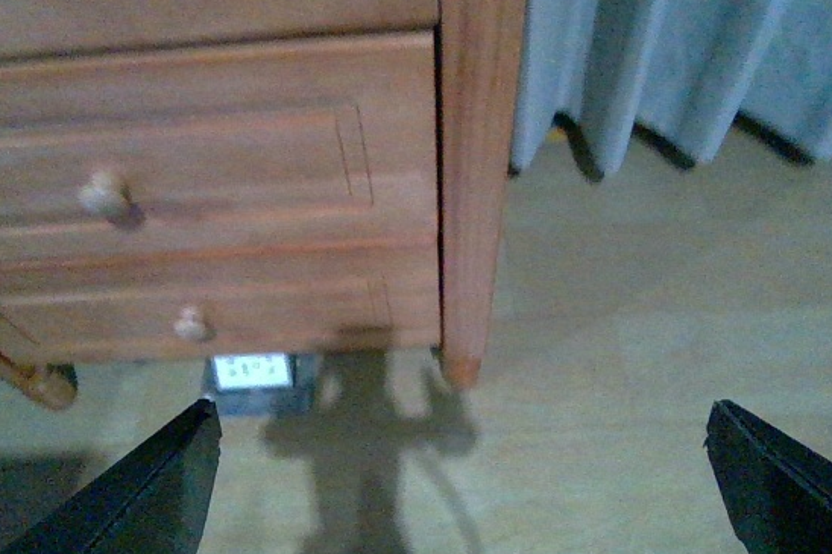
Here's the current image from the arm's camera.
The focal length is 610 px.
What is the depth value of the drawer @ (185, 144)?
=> 311 millimeters
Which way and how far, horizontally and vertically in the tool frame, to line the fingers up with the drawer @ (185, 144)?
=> 125 millimeters to the left, 22 millimeters down
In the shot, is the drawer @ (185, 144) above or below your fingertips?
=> above
